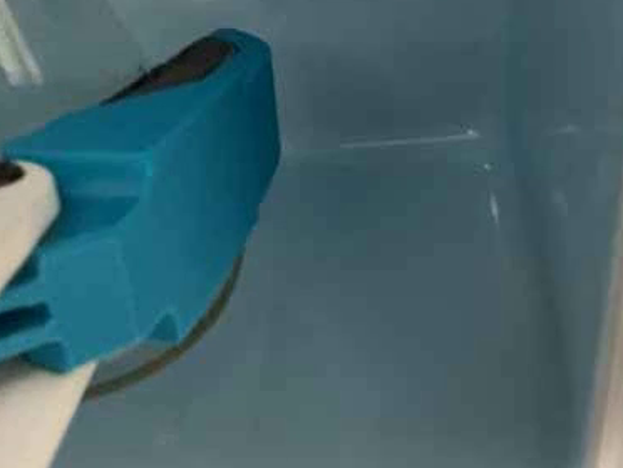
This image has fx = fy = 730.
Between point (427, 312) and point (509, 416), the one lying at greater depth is point (427, 312).
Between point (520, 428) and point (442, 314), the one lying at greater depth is point (442, 314).
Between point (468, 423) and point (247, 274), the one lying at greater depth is point (247, 274).
